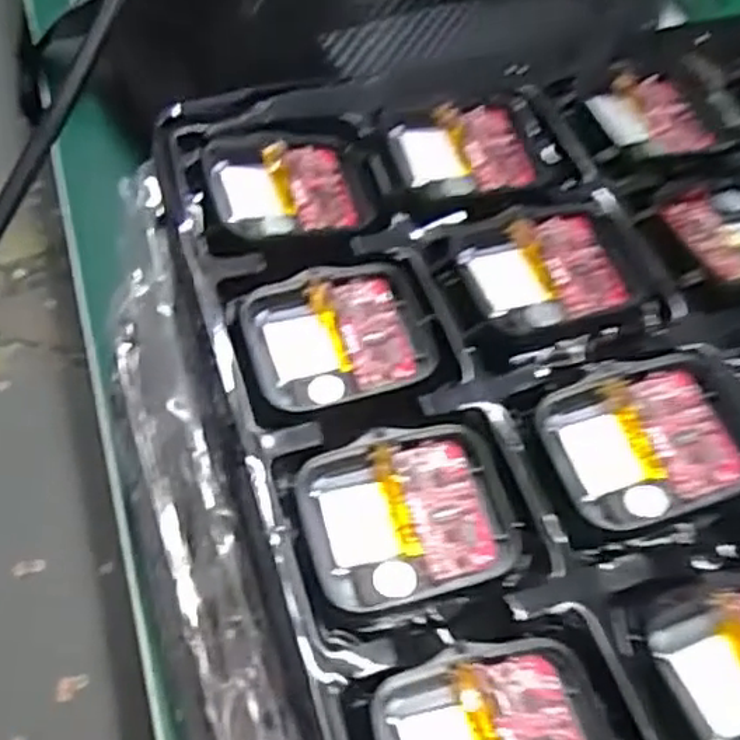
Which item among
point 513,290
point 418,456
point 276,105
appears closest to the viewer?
point 418,456

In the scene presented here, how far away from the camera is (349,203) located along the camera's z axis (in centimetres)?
23.0

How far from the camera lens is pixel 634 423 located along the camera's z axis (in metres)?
0.19

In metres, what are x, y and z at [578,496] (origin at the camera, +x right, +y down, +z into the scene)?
(0.045, 0.028, 0.184)

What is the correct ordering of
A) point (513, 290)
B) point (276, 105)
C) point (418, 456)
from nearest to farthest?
point (418, 456) → point (513, 290) → point (276, 105)

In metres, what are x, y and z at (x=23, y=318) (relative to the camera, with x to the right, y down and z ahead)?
(-0.499, -0.070, 1.190)

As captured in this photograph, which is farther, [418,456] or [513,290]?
[513,290]

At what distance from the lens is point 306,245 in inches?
8.49

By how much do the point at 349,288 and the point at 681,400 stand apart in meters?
0.08

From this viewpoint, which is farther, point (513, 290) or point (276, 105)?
point (276, 105)

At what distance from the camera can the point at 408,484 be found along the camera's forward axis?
184 millimetres

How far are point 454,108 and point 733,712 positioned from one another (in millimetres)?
171

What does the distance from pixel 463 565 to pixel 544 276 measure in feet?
0.26

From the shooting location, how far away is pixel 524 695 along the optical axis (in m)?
0.16

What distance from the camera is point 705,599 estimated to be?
17.2 cm

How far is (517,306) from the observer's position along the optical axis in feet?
0.69

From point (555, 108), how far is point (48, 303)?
1076 mm

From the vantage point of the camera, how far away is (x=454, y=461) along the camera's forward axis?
187 mm

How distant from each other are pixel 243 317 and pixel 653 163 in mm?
124

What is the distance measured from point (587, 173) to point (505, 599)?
12.7cm

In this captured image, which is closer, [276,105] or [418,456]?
[418,456]

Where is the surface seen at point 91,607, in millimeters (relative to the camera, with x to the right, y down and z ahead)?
(-332, 284, 972)

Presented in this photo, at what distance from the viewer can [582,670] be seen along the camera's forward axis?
0.16 meters
